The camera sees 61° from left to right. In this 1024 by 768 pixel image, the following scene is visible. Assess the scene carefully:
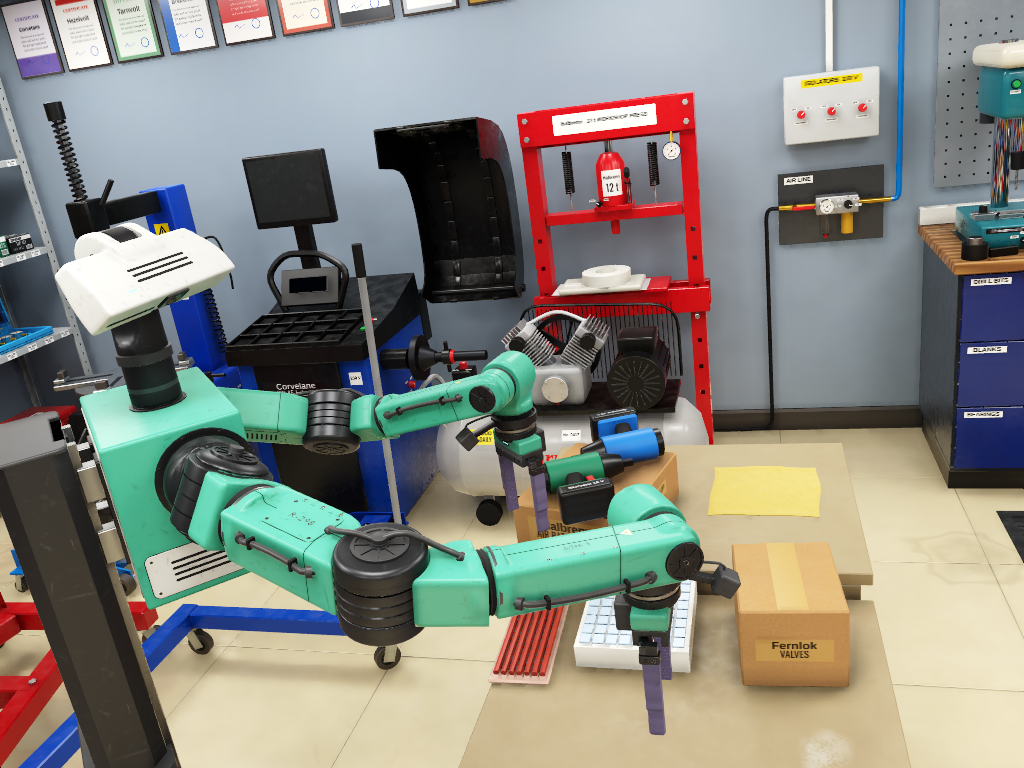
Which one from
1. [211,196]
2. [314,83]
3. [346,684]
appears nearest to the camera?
[346,684]

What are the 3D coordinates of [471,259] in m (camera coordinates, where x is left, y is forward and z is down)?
(0.176, 3.738, -0.540)

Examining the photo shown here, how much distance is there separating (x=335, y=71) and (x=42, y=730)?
9.118 ft

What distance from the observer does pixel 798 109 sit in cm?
331.6

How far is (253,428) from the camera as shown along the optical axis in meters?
1.29

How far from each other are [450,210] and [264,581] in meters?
1.69

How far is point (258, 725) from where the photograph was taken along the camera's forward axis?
2.47m

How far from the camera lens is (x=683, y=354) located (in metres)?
3.87

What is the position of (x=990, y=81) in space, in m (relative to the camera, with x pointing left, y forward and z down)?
(-1.617, 2.910, -1.022)

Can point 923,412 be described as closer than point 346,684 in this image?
No

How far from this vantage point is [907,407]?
370.0 centimetres

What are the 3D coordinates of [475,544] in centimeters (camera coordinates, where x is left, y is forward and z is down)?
(13.9, 327.5, 61.0)

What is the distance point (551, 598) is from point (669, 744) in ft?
1.97

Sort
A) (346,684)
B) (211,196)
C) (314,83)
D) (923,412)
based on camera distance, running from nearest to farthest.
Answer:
1. (346,684)
2. (923,412)
3. (314,83)
4. (211,196)

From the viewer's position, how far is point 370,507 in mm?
3430

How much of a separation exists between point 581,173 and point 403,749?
2.41 meters

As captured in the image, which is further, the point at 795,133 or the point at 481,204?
the point at 481,204

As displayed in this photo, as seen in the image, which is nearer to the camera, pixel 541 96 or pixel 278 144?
pixel 541 96

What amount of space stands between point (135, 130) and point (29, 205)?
31.59 inches

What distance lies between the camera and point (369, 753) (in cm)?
231.0

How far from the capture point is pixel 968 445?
3.05 metres

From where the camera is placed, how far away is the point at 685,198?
11.004 feet

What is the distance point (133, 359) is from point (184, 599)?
7.922 ft
